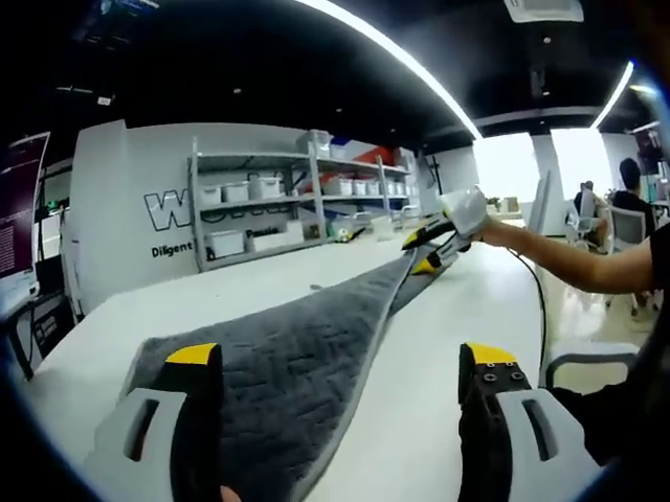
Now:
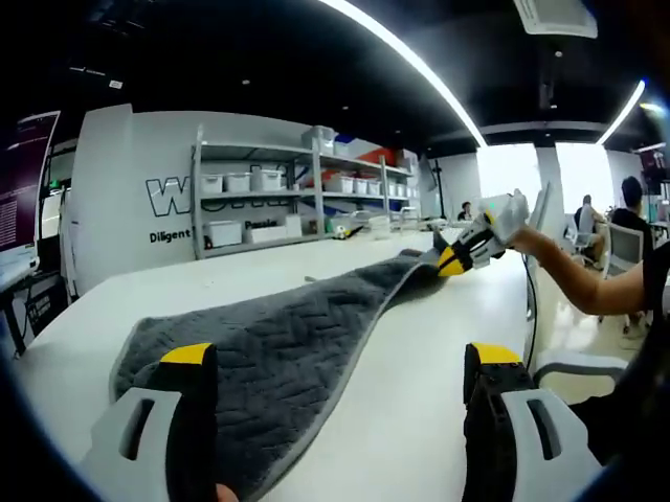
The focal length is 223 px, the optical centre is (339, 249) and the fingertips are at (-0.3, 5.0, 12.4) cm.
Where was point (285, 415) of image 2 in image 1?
[302, 433]
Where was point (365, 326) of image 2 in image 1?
[374, 332]
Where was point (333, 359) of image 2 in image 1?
[344, 370]
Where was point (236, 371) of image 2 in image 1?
[246, 390]
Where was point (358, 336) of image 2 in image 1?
[367, 343]
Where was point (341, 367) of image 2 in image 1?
[354, 378]
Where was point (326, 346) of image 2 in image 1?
[336, 357]
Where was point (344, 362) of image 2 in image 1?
[356, 372]
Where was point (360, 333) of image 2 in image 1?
[369, 339]
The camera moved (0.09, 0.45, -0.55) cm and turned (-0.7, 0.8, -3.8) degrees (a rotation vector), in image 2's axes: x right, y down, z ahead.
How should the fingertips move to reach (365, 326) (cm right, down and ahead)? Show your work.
In image 1: (374, 332)
Lens distortion: small
With the camera's turn undone = (374, 332) rotated by (0.7, -0.8, 3.8) degrees = (365, 331)
Shift in y = 331 - 326 = 5 px, too small to triangulate
Depth by eye ~ 22.3 cm
Right of the camera ~ 2.8 cm
Down from the camera ~ 8.1 cm
Offset = (right, down, depth) - fingertips = (2.8, 8.1, 22.3) - (-0.3, 5.0, 12.4) = (3.1, 3.1, 9.9) cm
Would closing now pinch that exact spot? no
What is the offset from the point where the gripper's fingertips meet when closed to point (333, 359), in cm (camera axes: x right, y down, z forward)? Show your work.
In image 1: (344, 370)
Lens distortion: too large to triangulate
Depth by eye ~ 17.4 cm
Right of the camera ~ -0.5 cm
Down from the camera ~ 9.3 cm
Offset = (right, down, depth) - fingertips = (-0.5, 9.3, 17.4) - (-0.3, 5.0, 12.4) = (-0.2, 4.3, 5.0) cm
Would closing now pinch that exact spot? no
